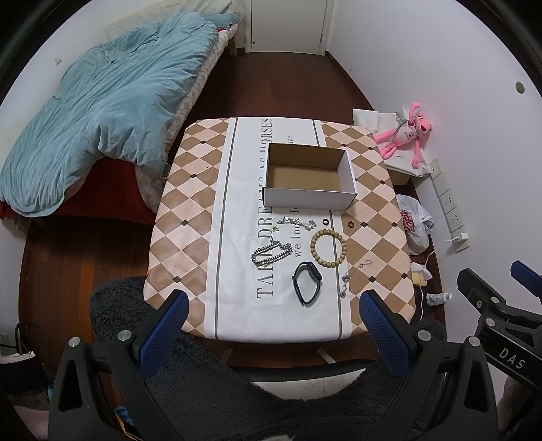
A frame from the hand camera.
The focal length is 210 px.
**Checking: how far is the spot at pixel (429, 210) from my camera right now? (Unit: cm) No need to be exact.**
around 81 cm

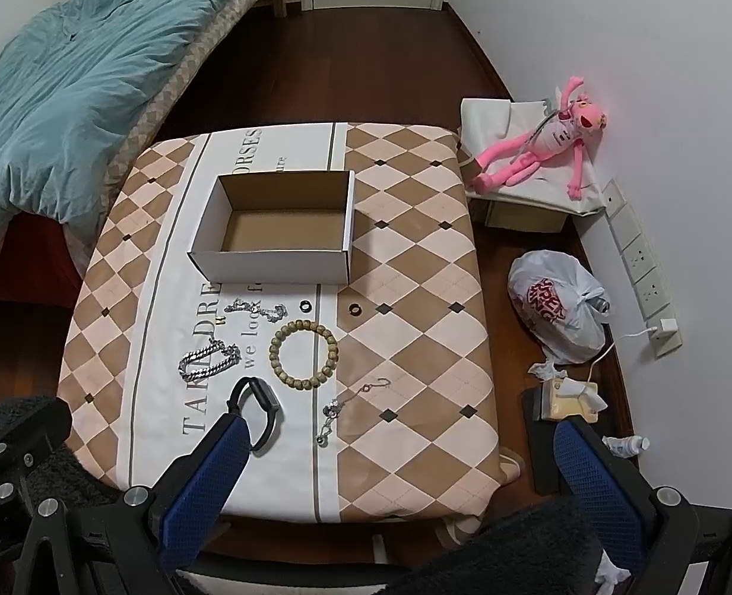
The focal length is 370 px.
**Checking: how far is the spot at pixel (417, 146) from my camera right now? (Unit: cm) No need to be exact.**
around 54 cm

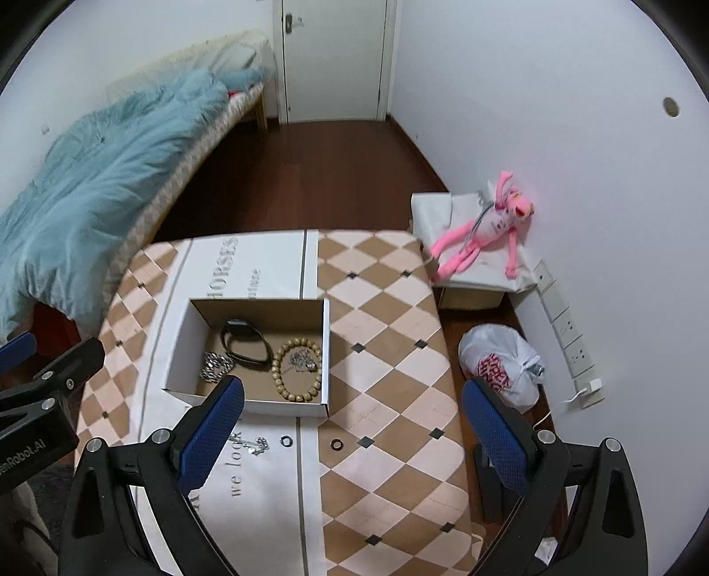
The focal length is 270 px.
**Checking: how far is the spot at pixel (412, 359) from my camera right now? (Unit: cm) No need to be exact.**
around 34 cm

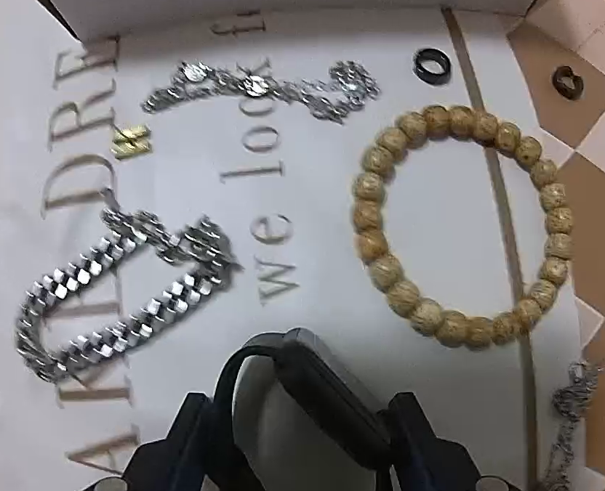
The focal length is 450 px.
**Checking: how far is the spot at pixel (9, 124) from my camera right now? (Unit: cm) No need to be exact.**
around 14 cm

